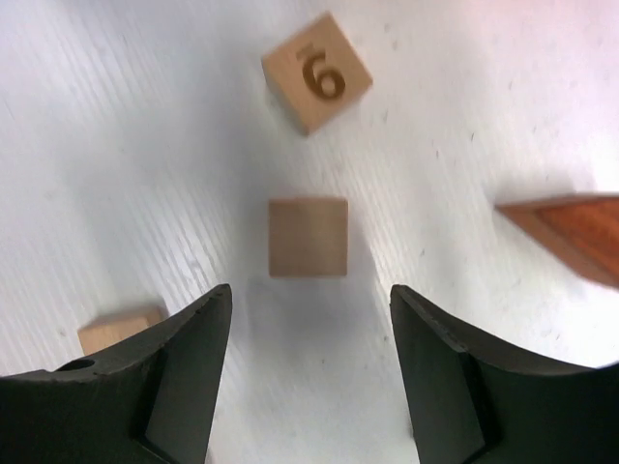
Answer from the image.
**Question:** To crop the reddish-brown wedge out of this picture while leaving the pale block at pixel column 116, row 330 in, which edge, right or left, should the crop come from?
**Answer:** right

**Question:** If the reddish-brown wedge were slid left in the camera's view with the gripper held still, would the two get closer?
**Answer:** yes

